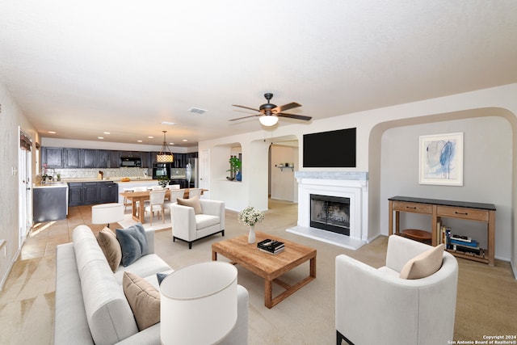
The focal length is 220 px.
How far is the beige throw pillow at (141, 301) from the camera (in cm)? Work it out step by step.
Opposite edges: (125, 272), (147, 328)
Actual size ≈ 32.4 cm
Size in pixels = sqrt((147 - 125)^2 + (328 - 272)^2) = 60 px
Distance from the camera = focal length * actual size / size in pixels = 220 * 32.4 / 60 = 118.8 cm
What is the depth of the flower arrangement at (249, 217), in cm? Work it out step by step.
Opposite edges: (238, 216), (264, 216)
Actual size ≈ 35.8 cm
Size in pixels = 264 - 238 = 26 px
Distance from the camera = focal length * actual size / size in pixels = 220 * 35.8 / 26 = 302.9 cm
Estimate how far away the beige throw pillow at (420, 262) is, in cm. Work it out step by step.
Opposite edges: (399, 277), (443, 255)
Actual size ≈ 34.6 cm
Size in pixels = sqrt((443 - 399)^2 + (277 - 255)^2) = 49 px
Distance from the camera = focal length * actual size / size in pixels = 220 * 34.6 / 49 = 155.3 cm
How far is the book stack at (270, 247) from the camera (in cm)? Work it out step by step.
Opposite edges: (258, 242), (284, 249)
Actual size ≈ 33.5 cm
Size in pixels = sqrt((284 - 258)^2 + (249 - 242)^2) = 27 px
Distance from the camera = focal length * actual size / size in pixels = 220 * 33.5 / 27 = 273.0 cm
